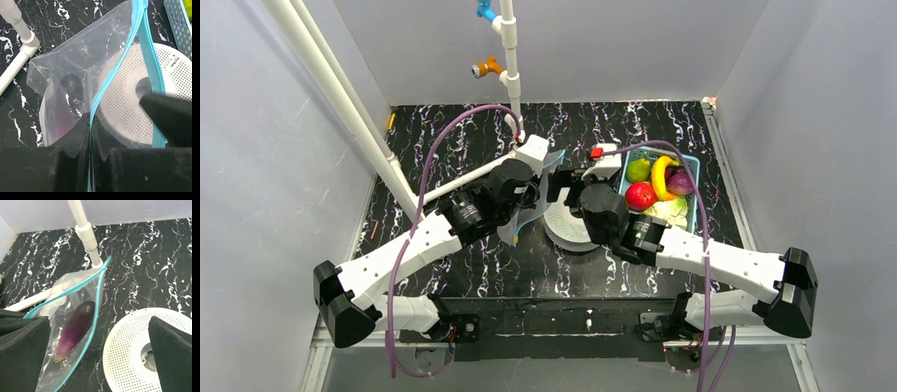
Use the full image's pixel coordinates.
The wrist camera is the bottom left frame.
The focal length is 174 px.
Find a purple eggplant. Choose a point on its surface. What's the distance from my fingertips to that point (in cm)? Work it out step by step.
Where the fingertips would meet: pixel (99, 320), depth ≈ 14.9 cm
Purple eggplant: pixel (75, 328), depth ≈ 16.7 cm
Ahead = object depth − fingertip depth = 16.7 − 14.9 = 1.8 cm
Right of the fingertips ≈ -2.3 cm
Down from the fingertips ≈ 1.1 cm
Total distance = √(ahead² + right² + down²) = √(1.8² + (-2.3)² + 1.1²) = 3.1 cm
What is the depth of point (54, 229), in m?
0.736
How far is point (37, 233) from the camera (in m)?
0.762
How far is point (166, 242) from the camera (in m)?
0.534
